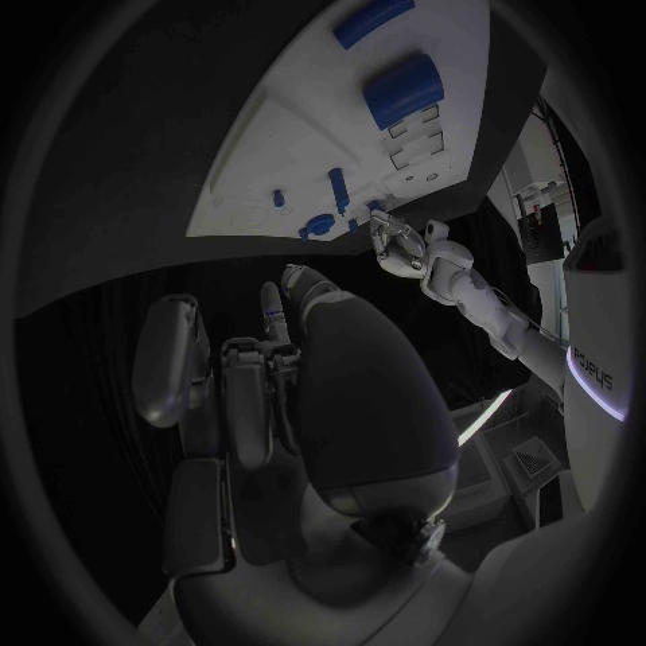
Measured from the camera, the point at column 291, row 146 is 13.5 centimeters away.
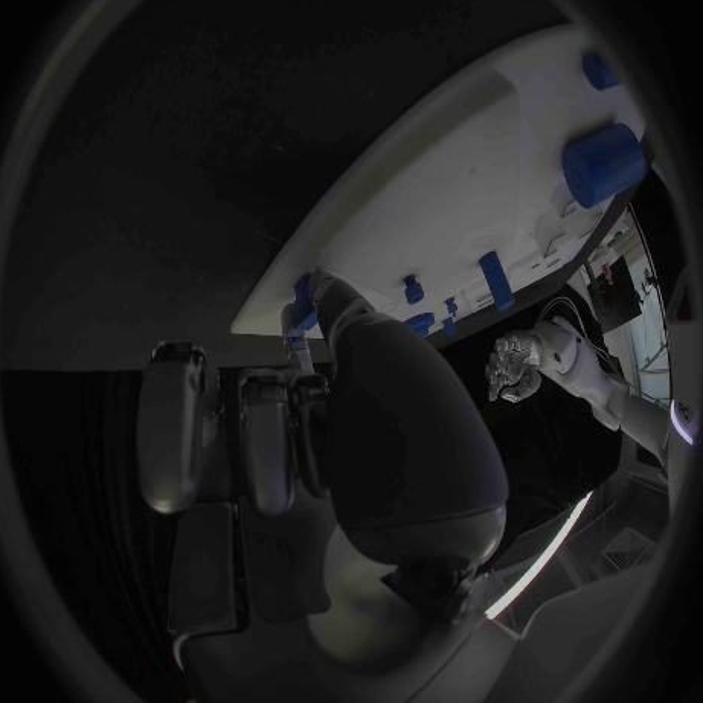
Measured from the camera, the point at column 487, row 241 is 13.0 centimeters away.
